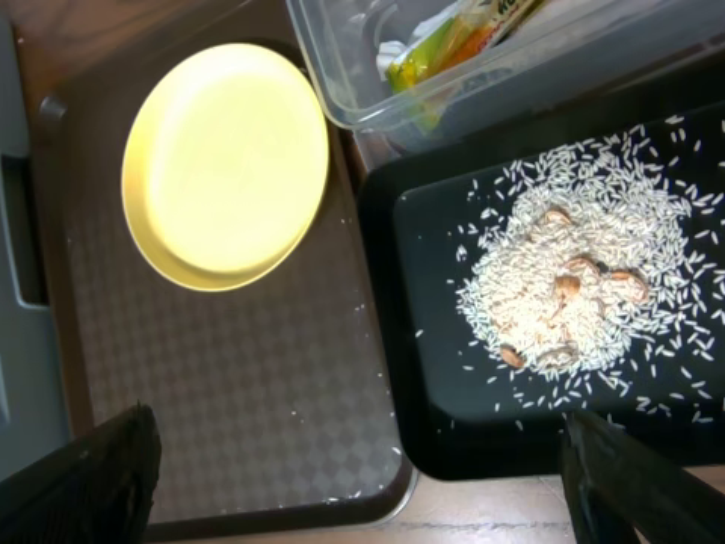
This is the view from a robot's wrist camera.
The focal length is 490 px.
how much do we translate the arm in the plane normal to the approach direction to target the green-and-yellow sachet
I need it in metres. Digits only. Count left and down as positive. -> -0.058, -0.076
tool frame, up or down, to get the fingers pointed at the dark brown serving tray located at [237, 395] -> down
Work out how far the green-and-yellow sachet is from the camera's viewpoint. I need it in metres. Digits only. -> 0.281
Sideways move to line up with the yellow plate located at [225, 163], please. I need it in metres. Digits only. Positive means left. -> +0.101
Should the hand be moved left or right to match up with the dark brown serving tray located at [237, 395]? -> left
